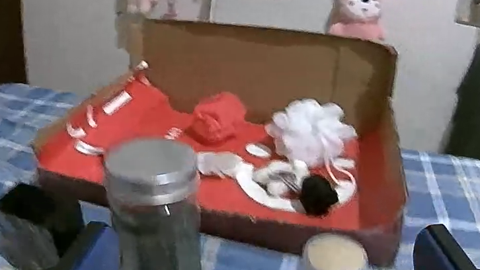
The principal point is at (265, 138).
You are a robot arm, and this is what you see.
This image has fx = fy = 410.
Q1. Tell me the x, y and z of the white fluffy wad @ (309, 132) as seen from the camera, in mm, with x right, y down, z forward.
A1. (53, 18, 477)

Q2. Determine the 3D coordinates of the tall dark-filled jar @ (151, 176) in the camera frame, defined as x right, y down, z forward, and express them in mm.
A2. (-61, 33, 216)

